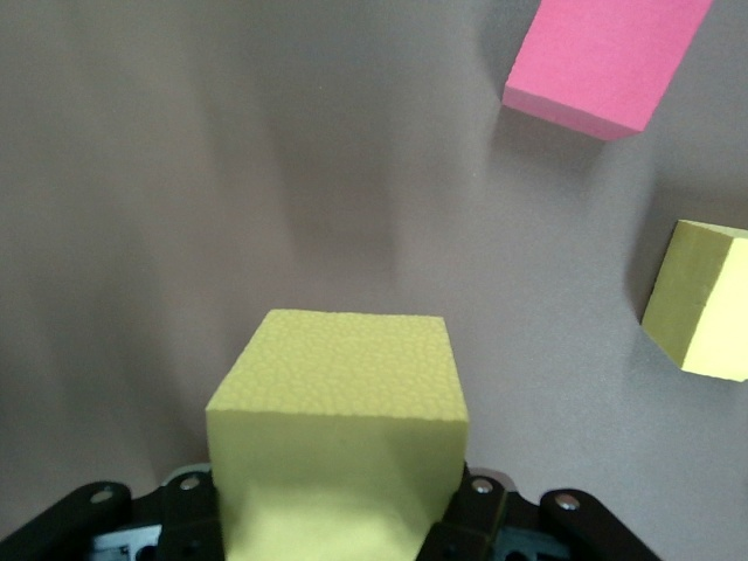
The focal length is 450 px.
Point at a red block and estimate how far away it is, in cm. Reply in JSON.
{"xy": [601, 63], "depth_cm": 17.9}
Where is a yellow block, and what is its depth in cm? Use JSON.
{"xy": [339, 427], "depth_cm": 10.4}
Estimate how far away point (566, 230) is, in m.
0.253
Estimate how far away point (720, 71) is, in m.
0.220
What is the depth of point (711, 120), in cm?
22.6
